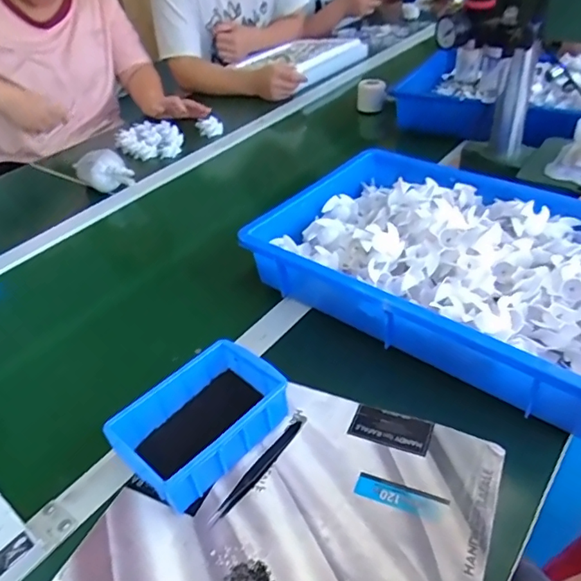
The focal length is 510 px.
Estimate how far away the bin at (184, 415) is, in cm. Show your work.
Edge pixels: (140, 478), (265, 360)
Real span parallel to the image plane ~ 15.5 cm
Apparent span = sqrt((265 - 140)**2 + (478 - 360)**2) = 172 px
Depth = focal length * real span / apparent span = 510 * 15.5 / 172 = 46.0 cm
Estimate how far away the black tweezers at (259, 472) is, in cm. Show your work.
Edge pixels: (303, 416), (211, 525)
Real span parallel to the image plane ~ 12.7 cm
Apparent span = sqrt((303 - 211)**2 + (525 - 416)**2) = 143 px
Depth = focal length * real span / apparent span = 510 * 12.7 / 143 = 45.3 cm
